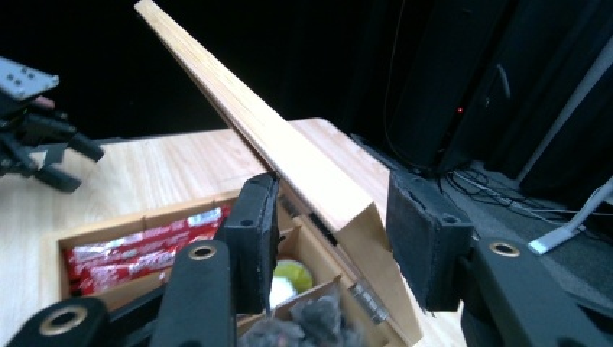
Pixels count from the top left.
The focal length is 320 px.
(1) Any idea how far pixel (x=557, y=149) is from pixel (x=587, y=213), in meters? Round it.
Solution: 0.39 meters
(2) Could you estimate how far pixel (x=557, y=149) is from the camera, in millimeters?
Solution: 1755 millimeters
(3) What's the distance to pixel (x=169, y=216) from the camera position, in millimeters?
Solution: 315 millimeters
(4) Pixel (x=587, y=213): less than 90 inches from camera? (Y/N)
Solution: Y
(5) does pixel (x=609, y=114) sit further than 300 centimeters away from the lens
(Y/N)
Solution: N
